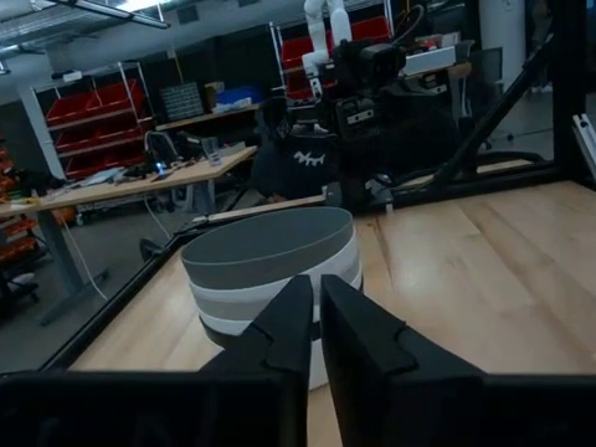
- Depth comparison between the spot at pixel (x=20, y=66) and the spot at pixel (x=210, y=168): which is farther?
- The spot at pixel (x=20, y=66).
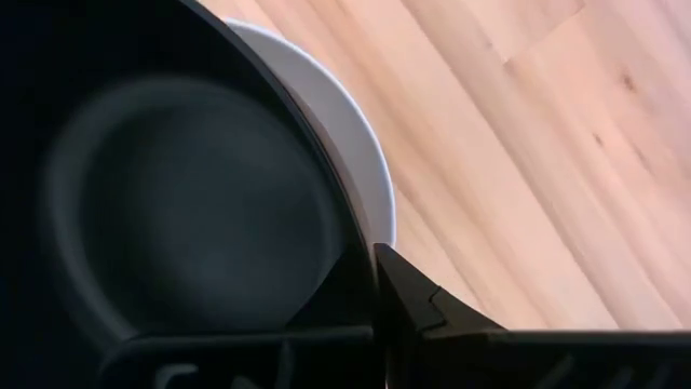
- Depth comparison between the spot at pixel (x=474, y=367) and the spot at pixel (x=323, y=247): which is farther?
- The spot at pixel (x=323, y=247).
